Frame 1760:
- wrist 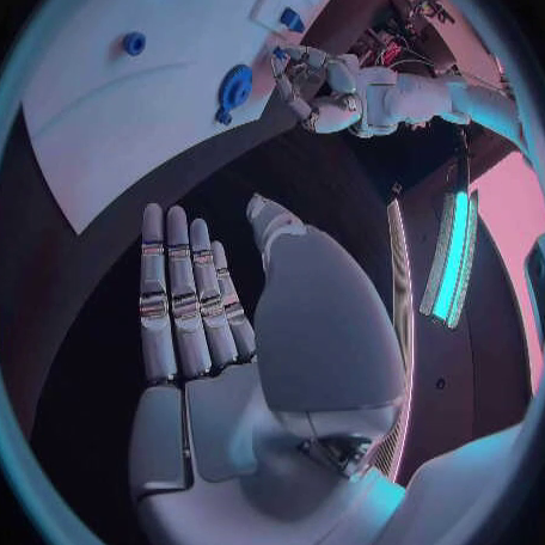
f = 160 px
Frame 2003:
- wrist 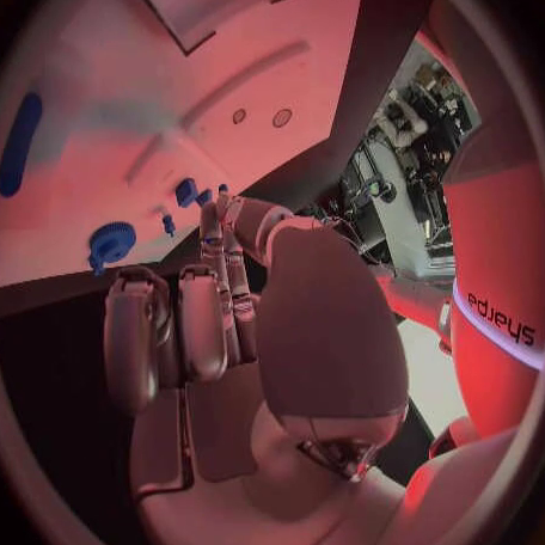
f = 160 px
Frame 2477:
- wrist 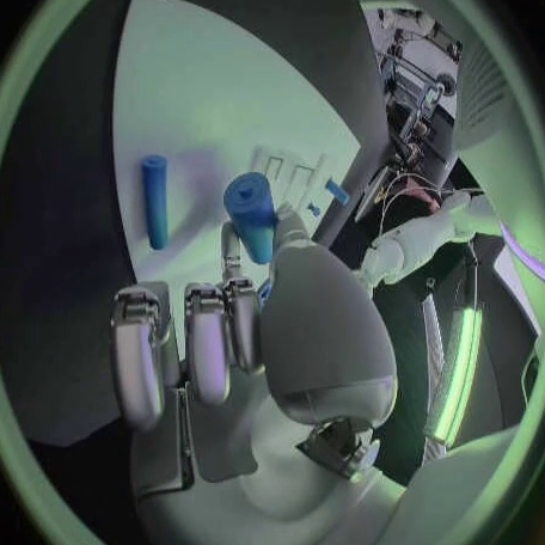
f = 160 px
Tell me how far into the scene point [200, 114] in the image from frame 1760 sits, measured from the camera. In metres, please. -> Roughly 0.161 metres.
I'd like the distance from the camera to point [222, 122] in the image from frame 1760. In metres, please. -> I'd estimate 0.195 metres.
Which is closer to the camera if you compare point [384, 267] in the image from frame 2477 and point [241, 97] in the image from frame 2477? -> Point [241, 97] in the image from frame 2477 is nearer.
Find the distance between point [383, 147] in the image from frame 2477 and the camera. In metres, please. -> Around 0.421 metres.
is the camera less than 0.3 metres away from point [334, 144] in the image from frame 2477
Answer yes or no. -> yes
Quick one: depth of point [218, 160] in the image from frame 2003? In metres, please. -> Roughly 0.151 metres from the viewpoint.
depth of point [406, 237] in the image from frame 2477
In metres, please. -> It's 0.343 metres away.
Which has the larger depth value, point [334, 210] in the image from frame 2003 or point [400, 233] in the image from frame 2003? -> point [400, 233] in the image from frame 2003
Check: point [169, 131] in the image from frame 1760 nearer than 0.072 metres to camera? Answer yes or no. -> no
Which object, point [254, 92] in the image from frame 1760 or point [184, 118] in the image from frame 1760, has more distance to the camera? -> Looks like point [254, 92] in the image from frame 1760.
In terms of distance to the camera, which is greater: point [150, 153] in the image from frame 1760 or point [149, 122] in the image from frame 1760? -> Point [150, 153] in the image from frame 1760 is the farther one.
